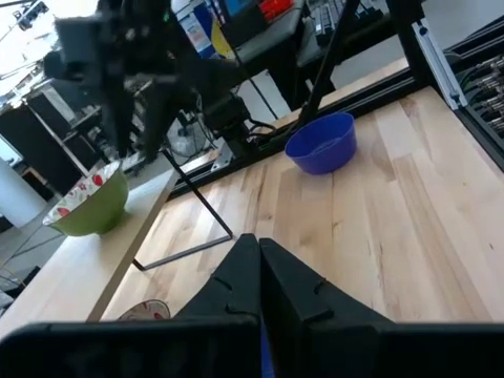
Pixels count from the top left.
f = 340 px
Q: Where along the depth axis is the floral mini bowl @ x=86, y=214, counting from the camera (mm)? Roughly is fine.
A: 393
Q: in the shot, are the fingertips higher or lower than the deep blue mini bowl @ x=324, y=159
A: lower
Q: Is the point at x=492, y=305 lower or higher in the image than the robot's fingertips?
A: lower
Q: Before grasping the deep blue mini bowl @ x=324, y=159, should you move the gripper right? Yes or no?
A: yes
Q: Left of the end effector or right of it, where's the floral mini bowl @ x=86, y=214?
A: left
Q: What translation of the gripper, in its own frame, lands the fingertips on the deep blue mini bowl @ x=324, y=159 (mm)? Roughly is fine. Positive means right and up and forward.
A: [129, -72, 399]
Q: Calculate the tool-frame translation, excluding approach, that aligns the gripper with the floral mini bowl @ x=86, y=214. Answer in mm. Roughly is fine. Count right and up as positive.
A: [-178, -103]
